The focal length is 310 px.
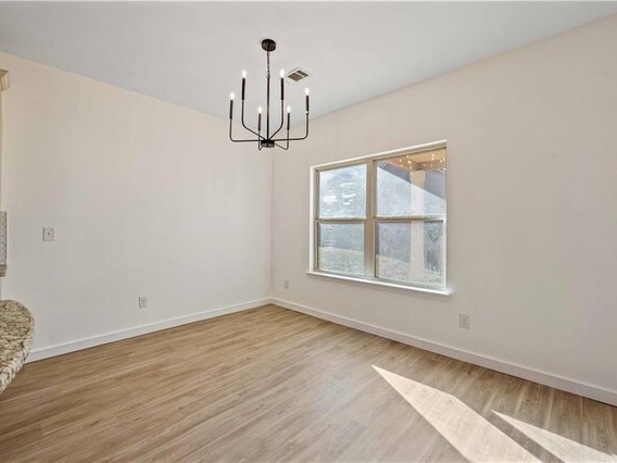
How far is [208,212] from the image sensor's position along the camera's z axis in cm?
400

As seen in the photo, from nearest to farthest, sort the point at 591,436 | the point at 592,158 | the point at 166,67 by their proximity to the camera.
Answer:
the point at 591,436 → the point at 592,158 → the point at 166,67

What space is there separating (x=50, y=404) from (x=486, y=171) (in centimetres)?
376

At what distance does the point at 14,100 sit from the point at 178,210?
5.56 feet

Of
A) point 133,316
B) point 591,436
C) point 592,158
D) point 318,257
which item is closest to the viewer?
point 591,436

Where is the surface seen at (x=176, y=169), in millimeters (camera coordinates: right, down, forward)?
(-1578, -746, 3668)

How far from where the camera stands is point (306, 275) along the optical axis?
427cm

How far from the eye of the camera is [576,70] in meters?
2.33

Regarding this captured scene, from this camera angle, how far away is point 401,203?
11.3 ft

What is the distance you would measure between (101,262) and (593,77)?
446cm

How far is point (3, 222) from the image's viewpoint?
249cm

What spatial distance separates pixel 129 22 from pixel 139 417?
270 centimetres

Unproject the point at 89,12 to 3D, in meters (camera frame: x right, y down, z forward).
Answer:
(-1.51, -1.51, 2.10)

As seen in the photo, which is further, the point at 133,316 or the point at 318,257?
the point at 318,257

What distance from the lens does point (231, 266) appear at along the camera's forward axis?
4.26 metres

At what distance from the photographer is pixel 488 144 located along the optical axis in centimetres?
272

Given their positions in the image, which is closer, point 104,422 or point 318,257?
point 104,422

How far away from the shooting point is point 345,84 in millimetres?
3151

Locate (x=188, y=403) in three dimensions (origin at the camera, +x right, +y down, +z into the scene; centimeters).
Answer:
(-83, 118, 211)

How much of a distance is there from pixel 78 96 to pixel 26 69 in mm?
396

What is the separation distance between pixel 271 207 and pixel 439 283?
266 centimetres

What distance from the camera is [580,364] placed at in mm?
2305

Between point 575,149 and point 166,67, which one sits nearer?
point 575,149
